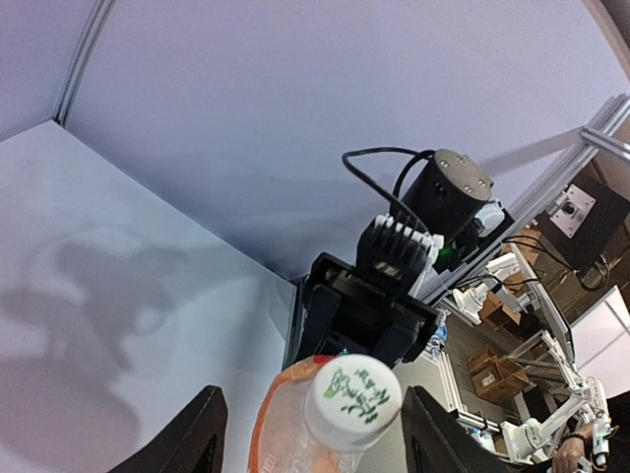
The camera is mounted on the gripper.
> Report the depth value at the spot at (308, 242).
Approx. 760 mm
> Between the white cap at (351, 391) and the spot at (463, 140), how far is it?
Approx. 652 mm
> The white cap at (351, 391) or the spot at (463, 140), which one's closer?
The white cap at (351, 391)
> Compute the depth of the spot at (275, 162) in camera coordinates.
Approx. 670 mm
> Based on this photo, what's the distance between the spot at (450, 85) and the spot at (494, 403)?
Approx. 3245 mm
